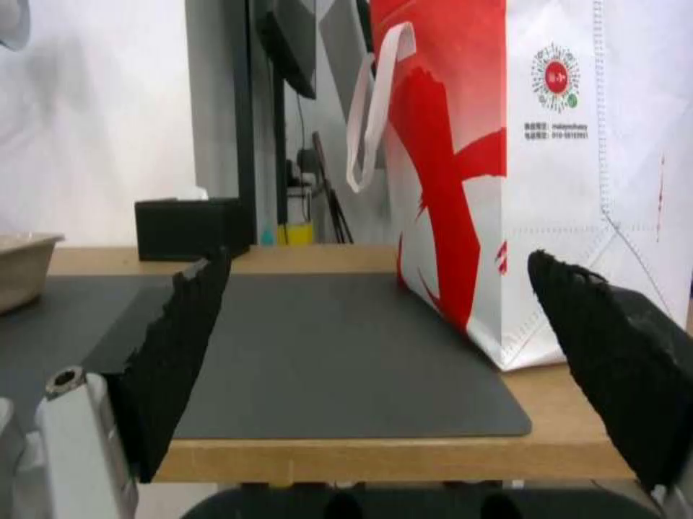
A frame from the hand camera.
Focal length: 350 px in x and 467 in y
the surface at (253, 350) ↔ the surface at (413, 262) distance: 7.7 in
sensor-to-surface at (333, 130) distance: 114.9 in
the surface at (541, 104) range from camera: 11.5 in
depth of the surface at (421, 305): 17.9 in
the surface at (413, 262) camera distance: 16.2 in
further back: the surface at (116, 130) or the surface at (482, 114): the surface at (116, 130)
